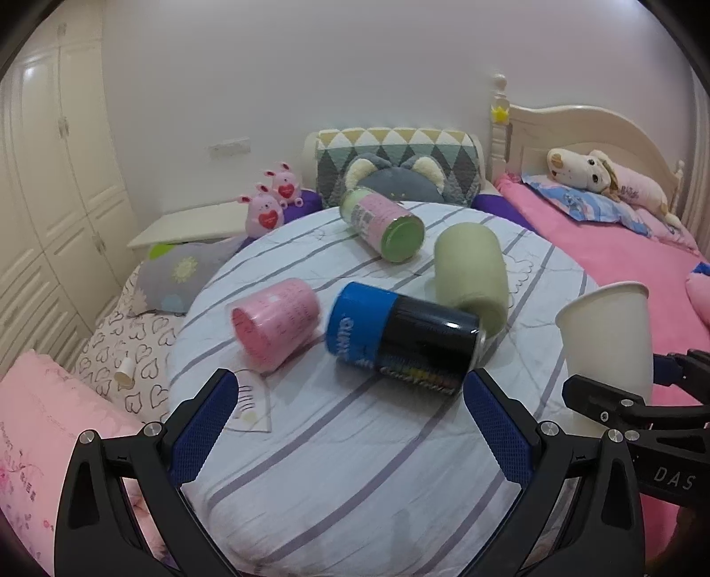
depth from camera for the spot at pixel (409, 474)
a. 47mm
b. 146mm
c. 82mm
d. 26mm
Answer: b.
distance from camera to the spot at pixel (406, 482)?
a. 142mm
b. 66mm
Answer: a.
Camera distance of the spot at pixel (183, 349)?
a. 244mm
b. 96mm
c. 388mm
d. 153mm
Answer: a.
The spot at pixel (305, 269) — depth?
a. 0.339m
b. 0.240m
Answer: a.
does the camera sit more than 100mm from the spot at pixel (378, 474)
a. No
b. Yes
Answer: b.
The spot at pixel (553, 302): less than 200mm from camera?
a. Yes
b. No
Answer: b.
